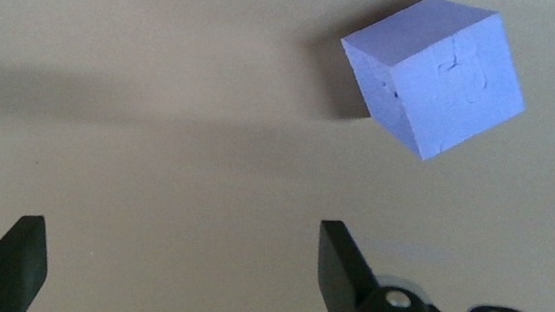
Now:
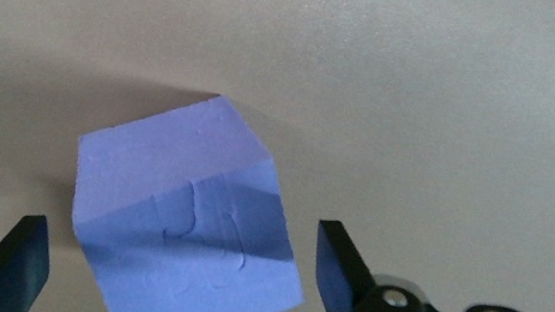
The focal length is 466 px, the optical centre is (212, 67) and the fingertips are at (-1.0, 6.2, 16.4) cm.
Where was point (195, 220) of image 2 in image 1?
[455, 58]
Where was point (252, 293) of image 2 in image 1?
[492, 104]
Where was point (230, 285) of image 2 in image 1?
[479, 100]
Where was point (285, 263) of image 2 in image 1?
[512, 83]
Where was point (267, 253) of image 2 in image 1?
[500, 76]
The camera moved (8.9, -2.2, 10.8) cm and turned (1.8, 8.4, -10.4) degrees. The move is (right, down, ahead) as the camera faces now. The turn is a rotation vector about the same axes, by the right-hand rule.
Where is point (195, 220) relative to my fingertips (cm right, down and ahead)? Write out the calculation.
Same point in image 1: (455, 58)
Lens distortion: small
With the camera's turn undone = (455, 58) rotated by (-1.8, -8.4, 10.4) degrees = (371, 108)
Disparity in x = 371 - 195 = 176 px
Pixels from centre = 371 - 212 = 159 px
Depth = (focal length · move right - pixels from centre · move ahead) / disparity = (466 · 8.9 - 159 · 10.8) / 176 = (4147.4 - 1717.2) / 176 = 2430.2 / 176 = 13.8 cm
Right of the camera = (x - centre x) · depth / focal length = (195 - 212) · 13.8 / 466 = -0.5 cm
Down from the camera = (y - centre y) · depth / focal length = (220 - 67) · 13.8 / 466 = 4.5 cm
From the fingertips = (right, down, depth) - fingertips = (-0.5, 4.5, 13.8) - (-1.0, 6.2, 16.4) = (0.5, -1.7, -2.6) cm
Between the fingers? no
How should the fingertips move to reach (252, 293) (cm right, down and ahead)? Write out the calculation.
Same point in image 1: (492, 104)
Lens distortion: small
With the camera's turn undone = (492, 104) rotated by (-1.8, -8.4, 10.4) degrees = (396, 156)
Disparity in x = 396 - 252 = 144 px
Pixels from centre = 396 - 212 = 184 px
Depth = (focal length · move right - pixels from centre · move ahead) / disparity = (466 · 8.9 - 184 · 10.8) / 144 = (4147.4 - 1987.2) / 144 = 2160.2 / 144 = 15.0 cm
Right of the camera = (x - centre x) · depth / focal length = (252 - 212) · 15.0 / 466 = 1.3 cm
Down from the camera = (y - centre y) · depth / focal length = (293 - 67) · 15.0 / 466 = 7.3 cm
From the fingertips = (right, down, depth) - fingertips = (1.3, 7.3, 15.0) - (-1.0, 6.2, 16.4) = (2.3, 1.1, -1.4) cm
Between the fingers? maybe
